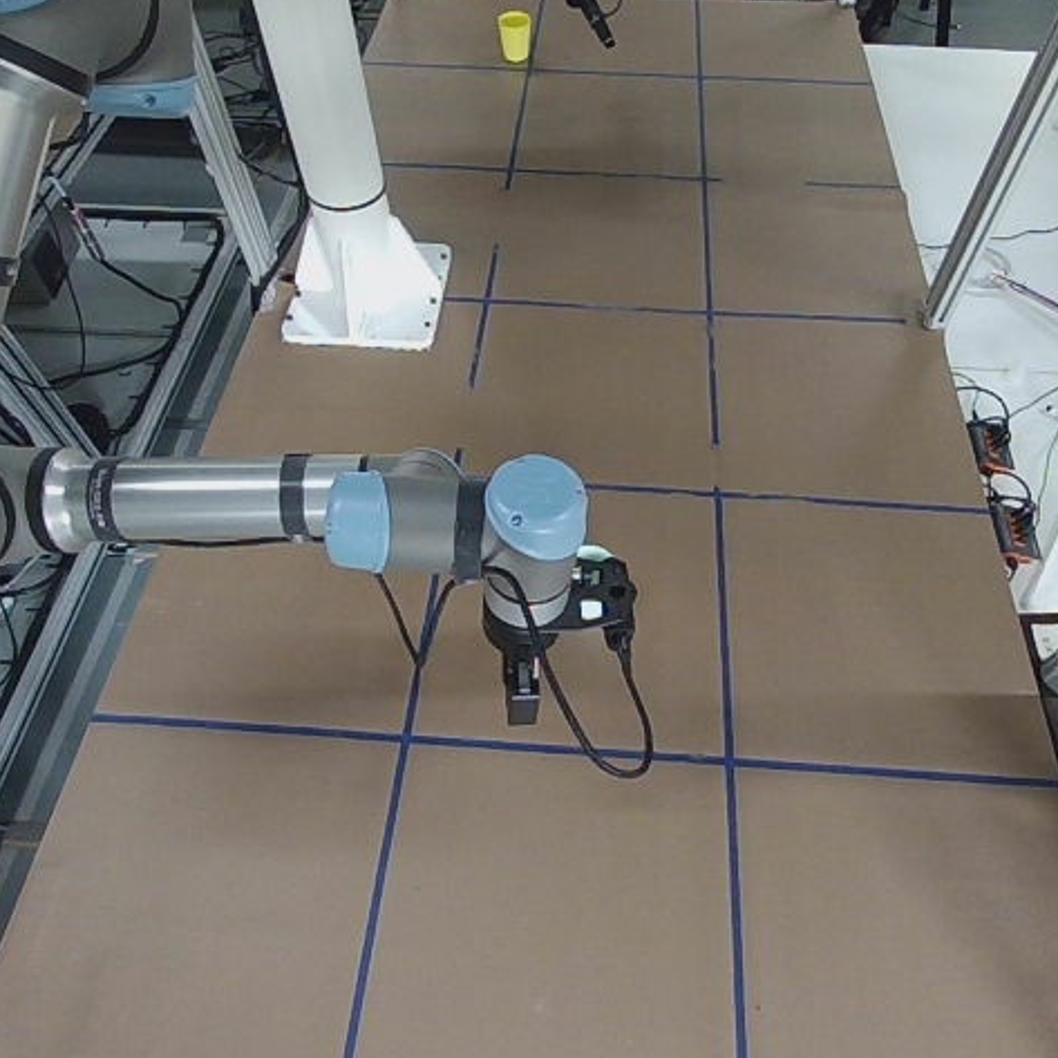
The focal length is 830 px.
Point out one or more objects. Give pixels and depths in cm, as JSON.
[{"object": "grabber reacher tool", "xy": [1054, 303], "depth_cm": 163.6}]
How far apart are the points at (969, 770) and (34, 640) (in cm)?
191.0
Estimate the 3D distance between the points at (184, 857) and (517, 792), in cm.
38.5
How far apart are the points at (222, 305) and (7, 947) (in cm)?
214.0
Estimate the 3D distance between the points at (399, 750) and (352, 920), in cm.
19.2
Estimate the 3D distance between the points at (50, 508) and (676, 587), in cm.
75.3
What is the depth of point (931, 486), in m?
1.248
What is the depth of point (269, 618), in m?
1.122
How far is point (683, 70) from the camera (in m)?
1.961
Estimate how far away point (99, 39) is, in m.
0.565
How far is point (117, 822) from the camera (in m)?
0.966
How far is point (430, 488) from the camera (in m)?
0.621
